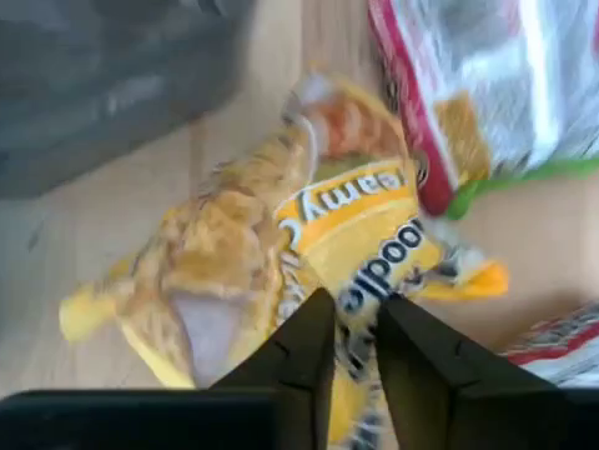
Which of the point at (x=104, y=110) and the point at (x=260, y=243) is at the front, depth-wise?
the point at (x=260, y=243)
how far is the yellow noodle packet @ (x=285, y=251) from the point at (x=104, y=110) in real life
116 millimeters
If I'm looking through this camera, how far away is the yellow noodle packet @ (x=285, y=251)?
107 millimeters
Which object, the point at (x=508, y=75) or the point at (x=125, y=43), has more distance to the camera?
the point at (x=125, y=43)
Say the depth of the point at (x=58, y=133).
170 millimeters
